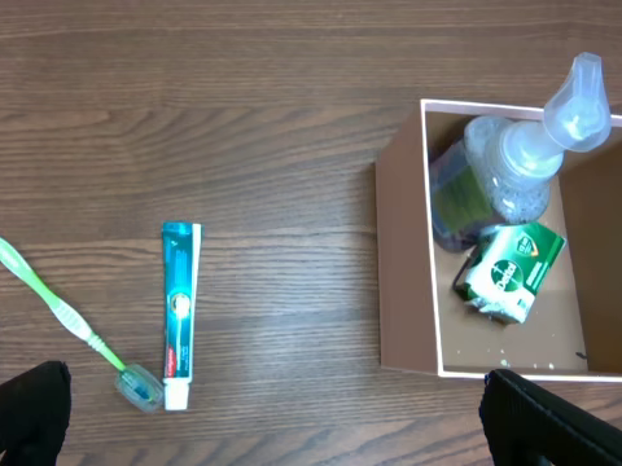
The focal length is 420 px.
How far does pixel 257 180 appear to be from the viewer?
374 mm

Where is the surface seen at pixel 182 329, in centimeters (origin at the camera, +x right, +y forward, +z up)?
(-9.8, 31.1, -7.3)

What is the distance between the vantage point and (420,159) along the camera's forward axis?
0.969 ft

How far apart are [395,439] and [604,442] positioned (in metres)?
0.30

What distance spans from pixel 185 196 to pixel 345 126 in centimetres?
16.3

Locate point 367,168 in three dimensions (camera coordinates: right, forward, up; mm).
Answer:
(51, 396, 59)

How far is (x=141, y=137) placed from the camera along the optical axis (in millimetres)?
367

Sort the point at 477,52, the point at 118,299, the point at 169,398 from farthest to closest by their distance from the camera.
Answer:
the point at 477,52 → the point at 118,299 → the point at 169,398

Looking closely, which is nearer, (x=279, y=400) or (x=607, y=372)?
(x=279, y=400)

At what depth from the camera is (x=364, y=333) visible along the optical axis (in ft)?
1.16

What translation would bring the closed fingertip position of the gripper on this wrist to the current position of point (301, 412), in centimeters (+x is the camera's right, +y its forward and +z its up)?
(0.0, 23.4, -10.7)

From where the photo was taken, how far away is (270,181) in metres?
0.38

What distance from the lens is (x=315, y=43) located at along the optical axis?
42.4cm

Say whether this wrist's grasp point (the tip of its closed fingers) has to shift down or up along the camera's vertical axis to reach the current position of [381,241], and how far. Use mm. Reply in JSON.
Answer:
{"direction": "up", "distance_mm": 27}

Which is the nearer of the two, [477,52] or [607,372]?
[607,372]

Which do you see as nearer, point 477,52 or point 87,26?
point 87,26

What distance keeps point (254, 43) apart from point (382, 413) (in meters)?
0.36

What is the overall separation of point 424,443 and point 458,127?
249mm

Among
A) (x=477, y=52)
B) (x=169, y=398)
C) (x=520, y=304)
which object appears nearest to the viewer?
(x=169, y=398)

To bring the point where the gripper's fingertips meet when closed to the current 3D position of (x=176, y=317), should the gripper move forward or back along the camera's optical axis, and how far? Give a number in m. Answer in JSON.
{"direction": "forward", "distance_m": 0.218}

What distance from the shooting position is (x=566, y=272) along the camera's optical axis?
400mm

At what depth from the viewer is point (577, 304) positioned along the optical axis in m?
0.39

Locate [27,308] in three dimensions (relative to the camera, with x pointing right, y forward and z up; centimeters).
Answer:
(-22.3, 31.3, -6.0)

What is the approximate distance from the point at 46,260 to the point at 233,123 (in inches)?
7.85

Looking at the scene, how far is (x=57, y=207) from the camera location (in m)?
0.34

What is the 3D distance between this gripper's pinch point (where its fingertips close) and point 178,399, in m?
0.24

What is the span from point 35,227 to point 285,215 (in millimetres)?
210
